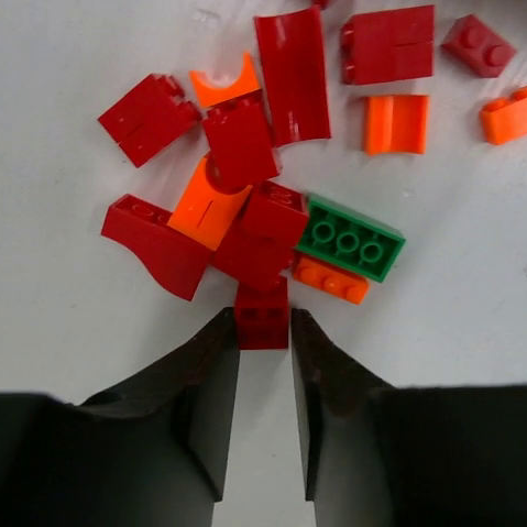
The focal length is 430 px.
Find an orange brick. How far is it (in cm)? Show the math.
Location: (522, 114)
Edge pixels: (510, 97), (524, 134)
Span in pixels = √((524 − 510)² + (134 − 97)²) = 40 px
Real span ≈ 1.1 cm
Distance = focal length × real span / span in pixels = 430 × 1.1 / 40 = 11.8 cm
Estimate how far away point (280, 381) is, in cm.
16.1
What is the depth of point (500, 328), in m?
0.151
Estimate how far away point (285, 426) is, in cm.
17.0
